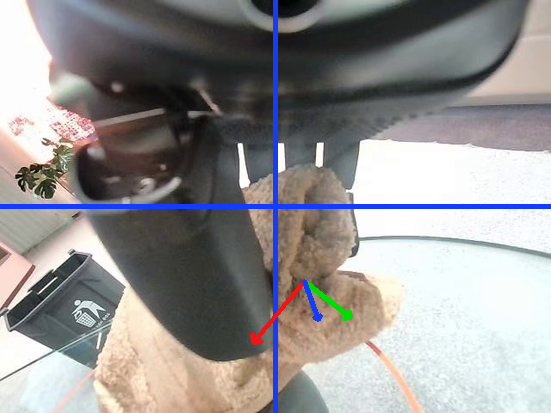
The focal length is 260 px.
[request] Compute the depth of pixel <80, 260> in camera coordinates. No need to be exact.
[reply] Estimated at 80 cm.
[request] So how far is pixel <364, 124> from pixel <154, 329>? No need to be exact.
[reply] I get 12 cm.
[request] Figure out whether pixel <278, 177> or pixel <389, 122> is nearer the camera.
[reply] Should be pixel <389, 122>.
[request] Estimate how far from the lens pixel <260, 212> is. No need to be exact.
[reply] The camera is 8 cm from pixel <260, 212>.
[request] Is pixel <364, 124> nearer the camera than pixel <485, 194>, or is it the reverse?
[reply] Pixel <364, 124>, I think.
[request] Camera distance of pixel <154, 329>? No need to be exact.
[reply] It's 11 cm away.
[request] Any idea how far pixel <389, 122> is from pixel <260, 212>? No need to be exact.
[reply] Somewhere around 4 cm.
